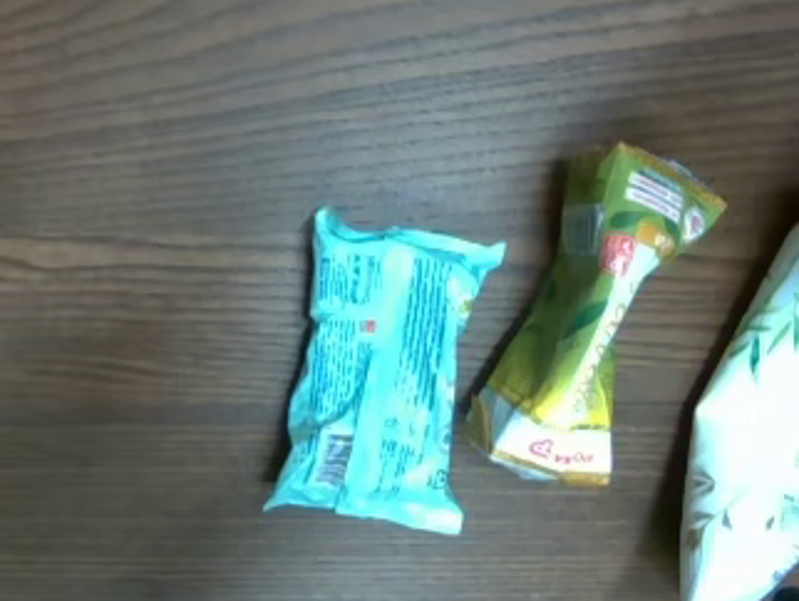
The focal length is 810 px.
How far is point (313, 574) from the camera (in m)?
0.359
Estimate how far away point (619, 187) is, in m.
0.296
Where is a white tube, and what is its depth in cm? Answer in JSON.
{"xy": [790, 406], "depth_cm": 33.3}
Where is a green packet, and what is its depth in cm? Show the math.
Location: (641, 209)
Endpoints: (524, 475), (658, 160)
Size in the image = √((658 - 524)² + (475 - 160)²) = 342 px
Actual size ≈ 12.9 cm
Depth = focal length · actual size / size in the image = 810 · 12.9 / 342 = 30.6 cm
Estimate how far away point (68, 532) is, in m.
0.351
